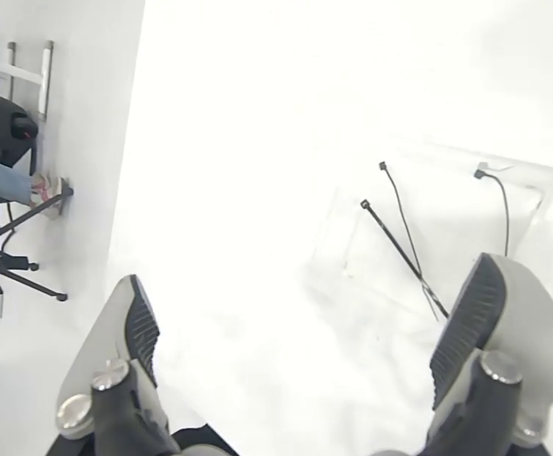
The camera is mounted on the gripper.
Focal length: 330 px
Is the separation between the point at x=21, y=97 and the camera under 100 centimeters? no
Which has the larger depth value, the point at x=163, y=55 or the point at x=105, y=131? the point at x=105, y=131
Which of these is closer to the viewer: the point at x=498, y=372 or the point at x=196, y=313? the point at x=498, y=372
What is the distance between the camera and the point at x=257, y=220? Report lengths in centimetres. 26.0 centimeters
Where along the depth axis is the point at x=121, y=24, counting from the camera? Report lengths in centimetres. 176.6 centimeters
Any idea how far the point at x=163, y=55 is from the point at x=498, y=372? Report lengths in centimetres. 37.6 centimeters
